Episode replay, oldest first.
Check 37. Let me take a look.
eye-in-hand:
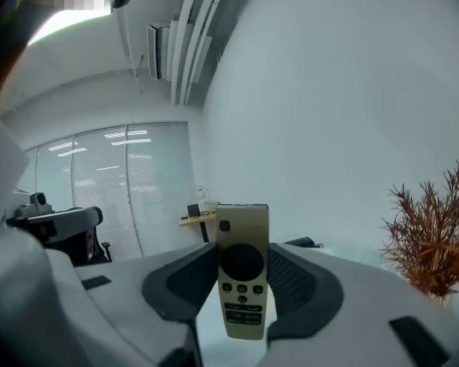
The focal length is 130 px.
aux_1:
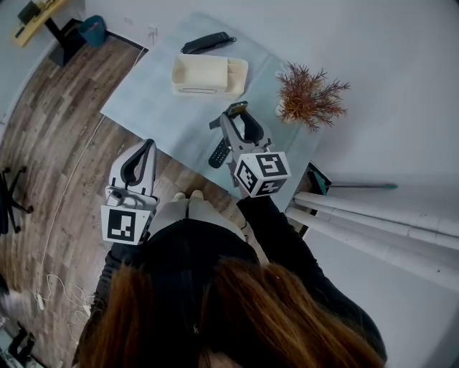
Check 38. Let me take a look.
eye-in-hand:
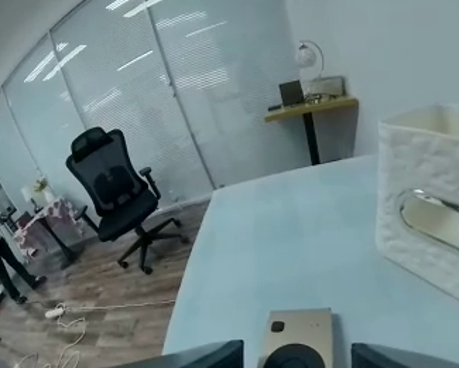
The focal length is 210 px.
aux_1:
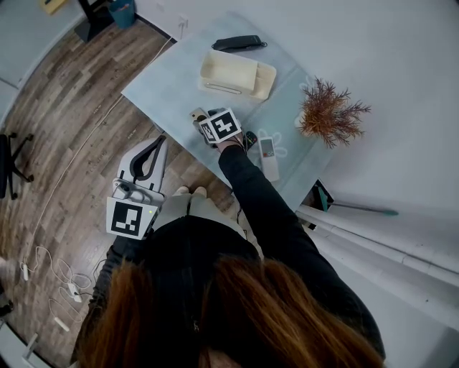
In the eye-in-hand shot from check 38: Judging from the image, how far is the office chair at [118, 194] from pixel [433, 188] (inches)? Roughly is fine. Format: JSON {"estimate_in": 82}
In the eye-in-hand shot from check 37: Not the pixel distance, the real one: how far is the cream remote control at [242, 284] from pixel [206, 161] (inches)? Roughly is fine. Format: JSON {"estimate_in": 87}
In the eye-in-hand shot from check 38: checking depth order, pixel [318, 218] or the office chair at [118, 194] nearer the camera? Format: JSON {"estimate": "pixel [318, 218]"}
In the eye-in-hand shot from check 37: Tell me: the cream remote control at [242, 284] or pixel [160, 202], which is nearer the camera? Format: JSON {"estimate": "cream remote control at [242, 284]"}
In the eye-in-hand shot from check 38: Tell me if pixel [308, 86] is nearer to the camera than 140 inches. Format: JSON {"estimate": true}
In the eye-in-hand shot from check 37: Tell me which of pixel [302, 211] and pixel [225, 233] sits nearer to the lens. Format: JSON {"estimate": "pixel [225, 233]"}
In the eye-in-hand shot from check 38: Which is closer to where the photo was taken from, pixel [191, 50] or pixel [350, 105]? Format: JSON {"estimate": "pixel [350, 105]"}
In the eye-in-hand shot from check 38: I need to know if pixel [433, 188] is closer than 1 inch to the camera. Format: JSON {"estimate": false}
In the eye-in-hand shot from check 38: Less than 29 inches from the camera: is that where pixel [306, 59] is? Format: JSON {"estimate": false}
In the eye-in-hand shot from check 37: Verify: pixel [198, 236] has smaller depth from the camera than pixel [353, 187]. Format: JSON {"estimate": false}
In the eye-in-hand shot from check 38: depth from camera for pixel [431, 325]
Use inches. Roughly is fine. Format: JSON {"estimate_in": 3}
